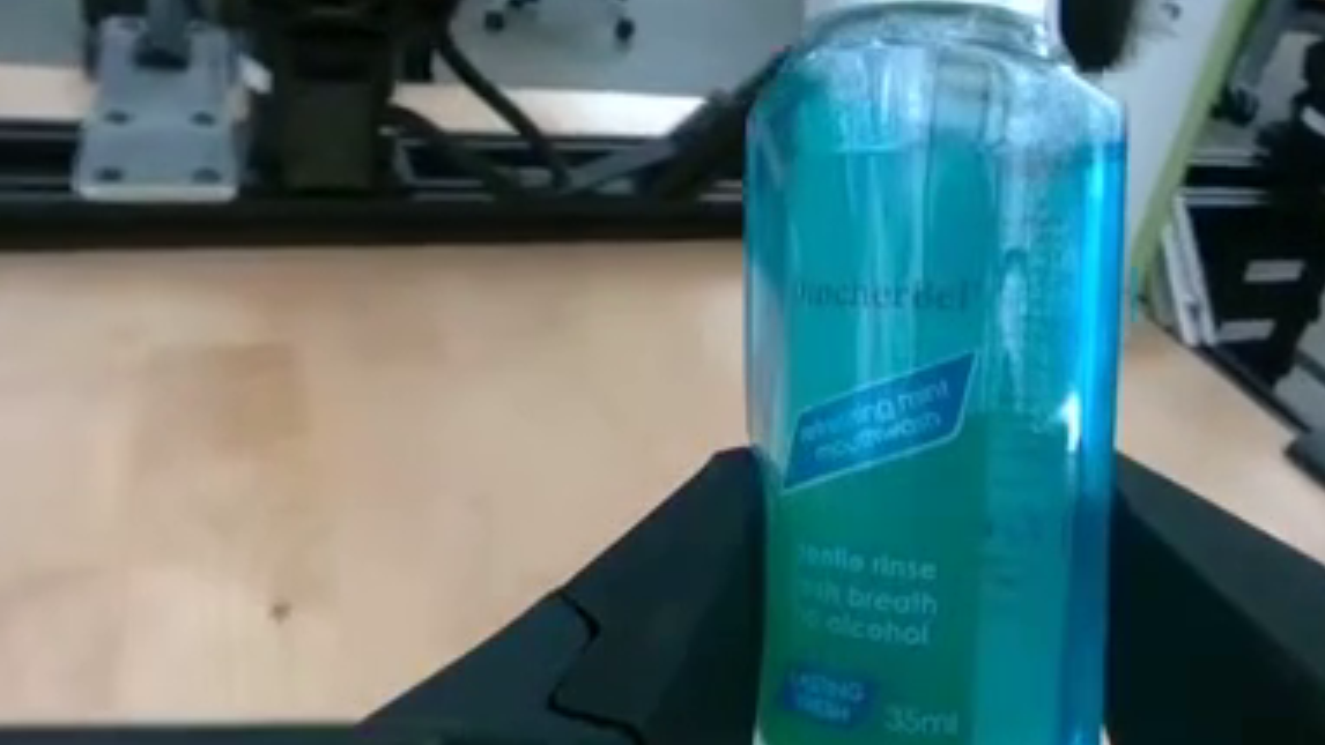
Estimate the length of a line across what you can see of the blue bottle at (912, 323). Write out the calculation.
Actual size ≈ 3.3 cm
Edges: (744, 323), (1122, 323)
Size in the image = 1122 - 744 = 378 px
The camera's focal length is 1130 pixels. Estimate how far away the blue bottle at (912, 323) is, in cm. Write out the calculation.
Distance from the camera = focal length × actual size / size in the image = 1130 × 3.3 / 378 = 9.9 cm
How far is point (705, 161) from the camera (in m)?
0.486
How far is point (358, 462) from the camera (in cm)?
33.0
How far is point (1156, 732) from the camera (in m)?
0.084
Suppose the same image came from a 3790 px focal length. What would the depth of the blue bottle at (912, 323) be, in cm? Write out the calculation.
Distance from the camera = focal length × actual size / size in the image = 3790 × 3.3 / 378 = 33.1 cm
